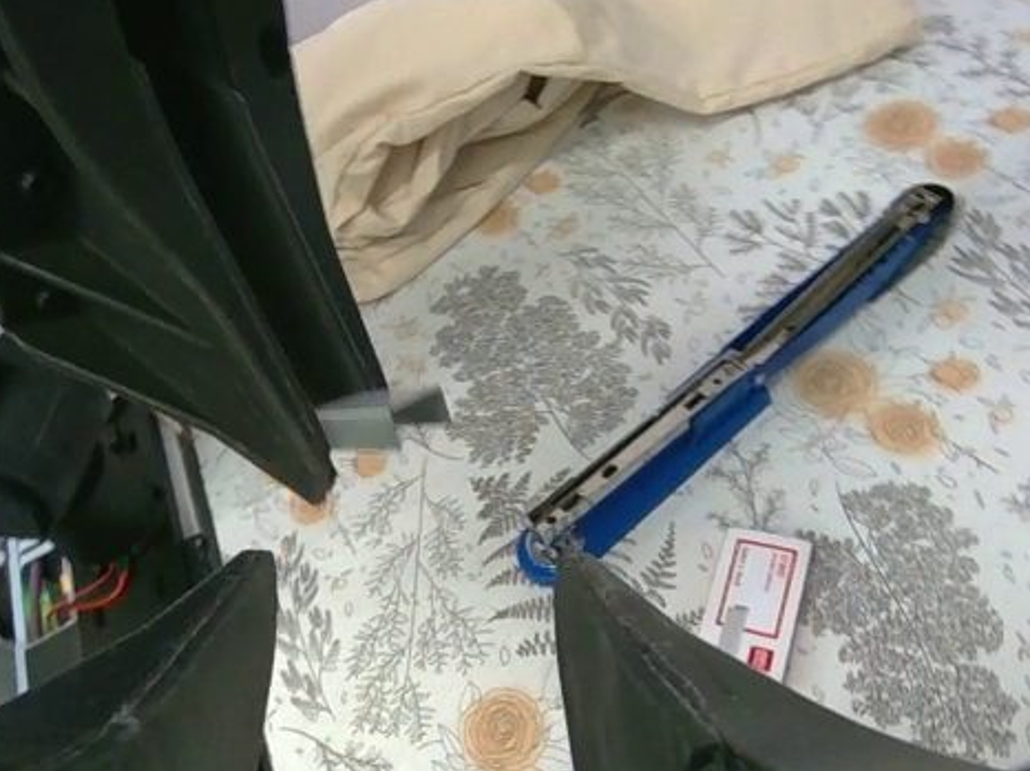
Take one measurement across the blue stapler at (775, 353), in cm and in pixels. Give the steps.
Real size ≈ 28.6 cm
Edge pixels: (523, 569), (955, 201)
Size in the image = √((955 - 523)² + (569 - 201)²) = 567 px
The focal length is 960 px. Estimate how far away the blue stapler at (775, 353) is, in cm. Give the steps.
Depth = focal length × real size / size in the image = 960 × 28.6 / 567 = 48.4 cm
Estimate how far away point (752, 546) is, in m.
0.437
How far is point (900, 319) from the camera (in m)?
0.485
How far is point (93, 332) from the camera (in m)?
0.204
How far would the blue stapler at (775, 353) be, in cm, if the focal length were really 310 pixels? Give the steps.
Depth = focal length × real size / size in the image = 310 × 28.6 / 567 = 15.6 cm
